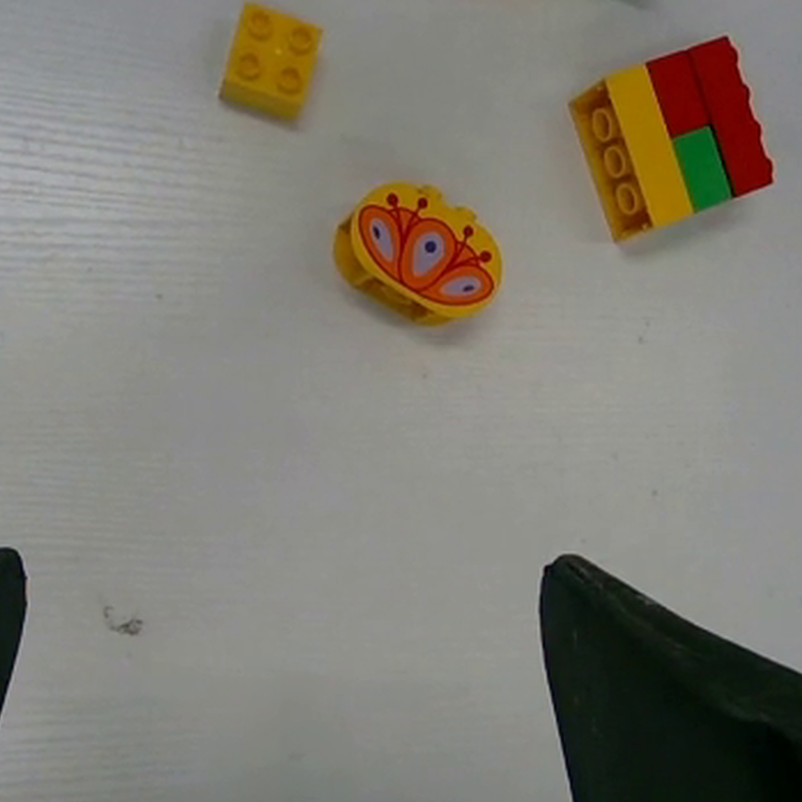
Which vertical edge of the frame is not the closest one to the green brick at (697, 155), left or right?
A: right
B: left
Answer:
B: left
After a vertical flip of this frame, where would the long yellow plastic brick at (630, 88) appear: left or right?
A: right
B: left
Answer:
A: right
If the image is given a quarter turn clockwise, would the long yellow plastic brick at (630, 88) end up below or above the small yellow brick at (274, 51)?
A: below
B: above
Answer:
A: below
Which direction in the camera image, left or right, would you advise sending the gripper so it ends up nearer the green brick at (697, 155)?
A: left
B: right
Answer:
B: right
